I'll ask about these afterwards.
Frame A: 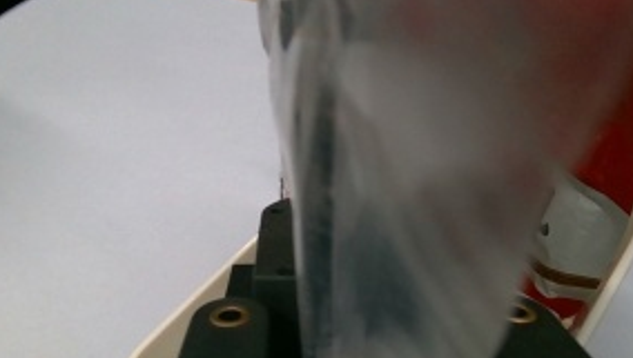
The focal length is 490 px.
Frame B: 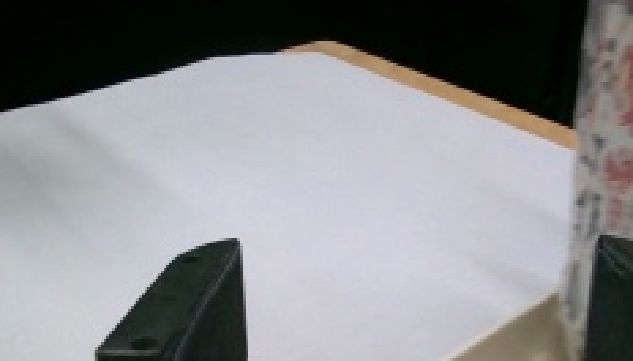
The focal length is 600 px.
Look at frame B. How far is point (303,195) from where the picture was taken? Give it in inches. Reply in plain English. Looks like 18.2 inches.
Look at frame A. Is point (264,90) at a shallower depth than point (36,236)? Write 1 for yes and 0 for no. 0
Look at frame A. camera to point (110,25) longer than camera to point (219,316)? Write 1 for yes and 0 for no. 1
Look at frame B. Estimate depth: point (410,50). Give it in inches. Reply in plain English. The depth is 69.3 inches.
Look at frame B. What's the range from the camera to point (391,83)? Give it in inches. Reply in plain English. About 25.9 inches.
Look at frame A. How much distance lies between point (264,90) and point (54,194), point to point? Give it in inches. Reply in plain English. I get 7.4 inches.
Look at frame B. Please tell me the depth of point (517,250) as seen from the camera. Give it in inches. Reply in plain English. The camera is 15.4 inches from point (517,250).
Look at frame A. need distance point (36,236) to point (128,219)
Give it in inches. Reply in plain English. Straight line: 2.7 inches.
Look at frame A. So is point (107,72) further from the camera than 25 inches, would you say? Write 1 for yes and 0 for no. 0
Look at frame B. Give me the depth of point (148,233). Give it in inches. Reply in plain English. Close to 16.9 inches.
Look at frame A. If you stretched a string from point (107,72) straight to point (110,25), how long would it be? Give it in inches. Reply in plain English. Estimated: 3.8 inches.
